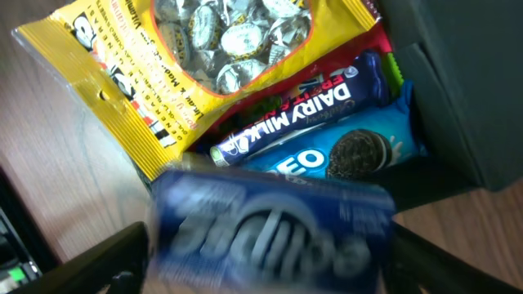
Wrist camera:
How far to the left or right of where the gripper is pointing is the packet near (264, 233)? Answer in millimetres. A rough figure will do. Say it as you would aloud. Two millimetres right
